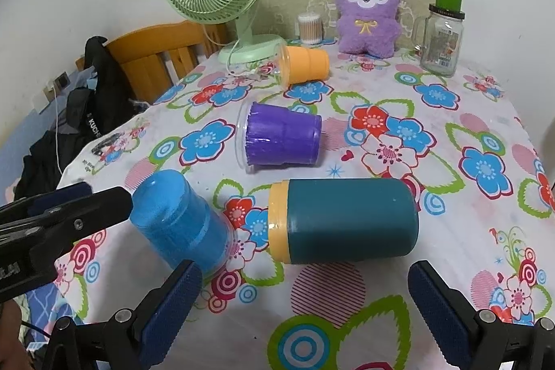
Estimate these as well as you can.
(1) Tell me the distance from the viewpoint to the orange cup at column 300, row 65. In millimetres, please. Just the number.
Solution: 349
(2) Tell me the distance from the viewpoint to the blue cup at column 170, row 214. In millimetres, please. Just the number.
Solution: 147
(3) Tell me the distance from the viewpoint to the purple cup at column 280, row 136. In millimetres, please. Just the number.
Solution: 232
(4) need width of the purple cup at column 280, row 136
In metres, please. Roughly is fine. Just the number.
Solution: 0.07
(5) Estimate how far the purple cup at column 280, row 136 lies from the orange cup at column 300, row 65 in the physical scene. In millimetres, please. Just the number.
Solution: 185
